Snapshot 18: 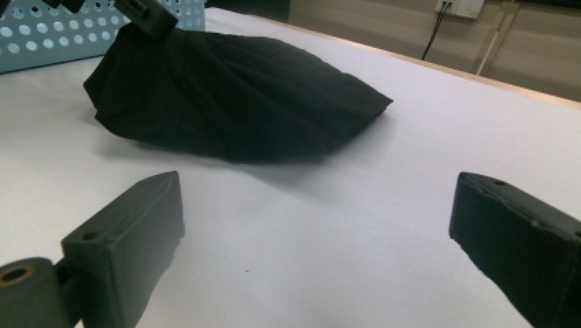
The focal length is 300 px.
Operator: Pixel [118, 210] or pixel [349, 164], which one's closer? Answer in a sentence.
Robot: Looking at pixel [349, 164] and pixel [118, 210], the camera sits closer to pixel [118, 210].
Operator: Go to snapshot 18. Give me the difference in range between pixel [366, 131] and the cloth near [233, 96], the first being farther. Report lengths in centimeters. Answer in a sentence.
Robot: Subtracting the depth of the cloth near [233, 96] from that of pixel [366, 131] gives 4.6 cm.
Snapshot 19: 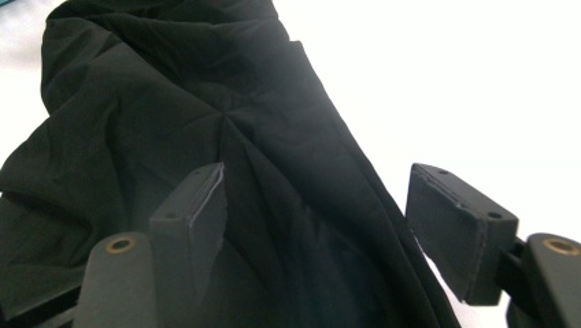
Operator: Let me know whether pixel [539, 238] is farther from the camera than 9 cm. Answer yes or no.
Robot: No
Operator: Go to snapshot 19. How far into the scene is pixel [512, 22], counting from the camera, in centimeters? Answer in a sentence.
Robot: Pixel [512, 22] appears at a camera distance of 24.0 cm.
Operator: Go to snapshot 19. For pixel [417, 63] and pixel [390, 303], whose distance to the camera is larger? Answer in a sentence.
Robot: Comparing how far pixel [417, 63] and pixel [390, 303] are from the camera, the farther is pixel [417, 63].
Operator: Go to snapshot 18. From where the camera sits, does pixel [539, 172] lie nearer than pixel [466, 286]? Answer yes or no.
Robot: No
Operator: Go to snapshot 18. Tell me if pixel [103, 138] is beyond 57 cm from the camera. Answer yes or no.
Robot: No
